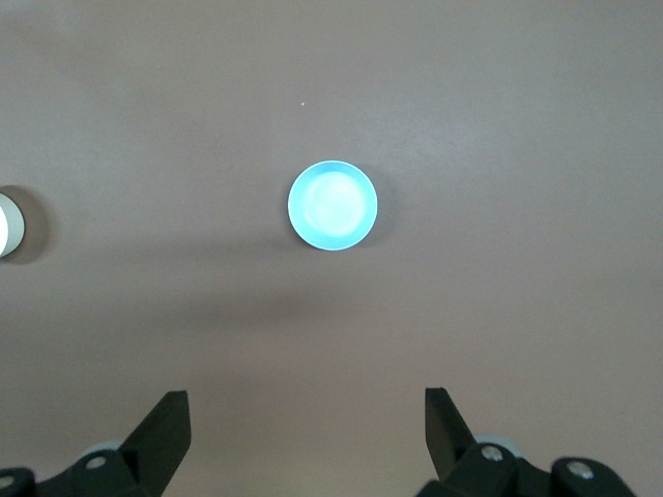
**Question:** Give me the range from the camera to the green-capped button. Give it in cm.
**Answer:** I can't tell, because I don't see any green-capped button.

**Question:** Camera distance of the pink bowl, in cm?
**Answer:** I can't see the pink bowl here.

**Question:** Report the depth value at the surface at (9, 174). Give it in cm.
**Answer:** 59.7 cm

**Question:** Estimate the real-world distance between the surface at (204, 439) and the surface at (496, 303). Give it in cm.
**Answer:** 51.1 cm

**Question:** Give the pixel coordinates of a blue bowl.
**Answer:** (333, 205)

